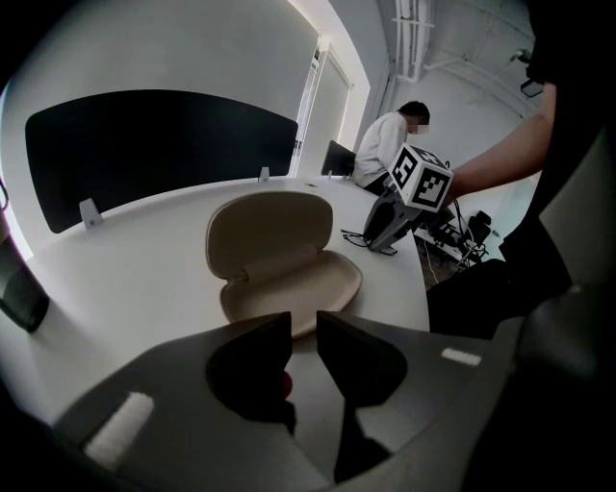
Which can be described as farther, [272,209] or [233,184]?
[233,184]

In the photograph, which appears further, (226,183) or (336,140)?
(336,140)

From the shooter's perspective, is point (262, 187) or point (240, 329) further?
point (262, 187)

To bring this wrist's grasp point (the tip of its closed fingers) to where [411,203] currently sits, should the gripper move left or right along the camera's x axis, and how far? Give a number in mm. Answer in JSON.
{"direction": "right", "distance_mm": 132}

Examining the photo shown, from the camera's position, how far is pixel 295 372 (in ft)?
0.337

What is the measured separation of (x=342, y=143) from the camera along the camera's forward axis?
4.863ft

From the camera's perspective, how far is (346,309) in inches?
6.61

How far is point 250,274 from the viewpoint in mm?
141

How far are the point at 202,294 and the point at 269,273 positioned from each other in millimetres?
80

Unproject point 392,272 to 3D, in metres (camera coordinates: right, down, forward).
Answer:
(0.165, 0.055, 0.251)

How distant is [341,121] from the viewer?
128.2cm

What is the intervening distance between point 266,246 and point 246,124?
0.434 m

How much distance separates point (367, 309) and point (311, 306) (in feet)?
0.260

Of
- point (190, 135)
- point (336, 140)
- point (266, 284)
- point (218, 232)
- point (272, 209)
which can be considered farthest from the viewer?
point (336, 140)

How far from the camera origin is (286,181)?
61.7 centimetres

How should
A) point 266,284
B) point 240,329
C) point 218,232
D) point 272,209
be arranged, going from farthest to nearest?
point 266,284 → point 272,209 → point 218,232 → point 240,329

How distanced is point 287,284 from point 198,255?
13.4cm

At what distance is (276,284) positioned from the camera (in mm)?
163

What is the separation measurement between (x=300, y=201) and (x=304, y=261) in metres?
0.076

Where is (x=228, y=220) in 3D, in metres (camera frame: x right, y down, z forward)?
(-0.069, -0.021, 0.120)

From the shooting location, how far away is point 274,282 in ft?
0.539

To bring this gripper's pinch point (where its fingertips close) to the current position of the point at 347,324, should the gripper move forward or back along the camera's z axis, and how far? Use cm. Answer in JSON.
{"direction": "back", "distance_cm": 3.4}

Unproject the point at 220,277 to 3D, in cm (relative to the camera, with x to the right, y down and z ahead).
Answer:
(-7.9, 3.1, 12.2)

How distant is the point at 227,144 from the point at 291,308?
0.454 metres

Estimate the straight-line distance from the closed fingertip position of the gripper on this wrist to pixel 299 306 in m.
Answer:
0.046

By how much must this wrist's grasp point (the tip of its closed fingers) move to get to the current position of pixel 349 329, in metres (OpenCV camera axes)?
(0.016, -0.006, -0.038)

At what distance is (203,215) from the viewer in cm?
25.8
